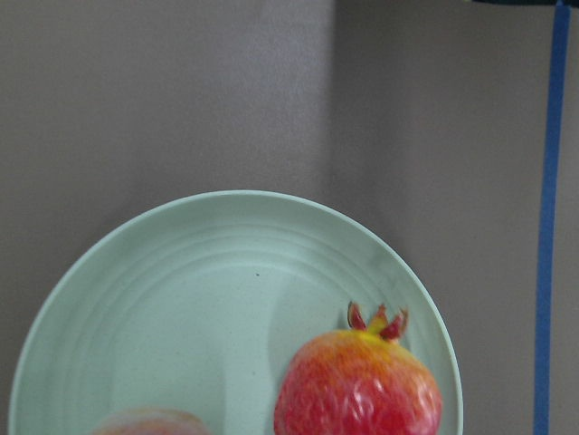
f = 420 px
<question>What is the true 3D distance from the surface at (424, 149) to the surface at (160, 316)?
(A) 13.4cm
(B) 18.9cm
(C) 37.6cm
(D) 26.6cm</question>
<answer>B</answer>
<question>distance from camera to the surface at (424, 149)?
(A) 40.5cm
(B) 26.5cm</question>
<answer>B</answer>
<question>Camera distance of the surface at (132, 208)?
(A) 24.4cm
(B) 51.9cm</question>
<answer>A</answer>
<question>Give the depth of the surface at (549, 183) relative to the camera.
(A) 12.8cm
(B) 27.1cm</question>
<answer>B</answer>
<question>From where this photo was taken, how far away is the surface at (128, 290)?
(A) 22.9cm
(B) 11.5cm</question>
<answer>A</answer>
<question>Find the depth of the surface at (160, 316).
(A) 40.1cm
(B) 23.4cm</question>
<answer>B</answer>
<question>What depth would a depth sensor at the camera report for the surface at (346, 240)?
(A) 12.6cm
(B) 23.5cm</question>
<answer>B</answer>
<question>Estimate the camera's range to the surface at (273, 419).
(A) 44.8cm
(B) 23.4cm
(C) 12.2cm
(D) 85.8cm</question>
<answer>B</answer>
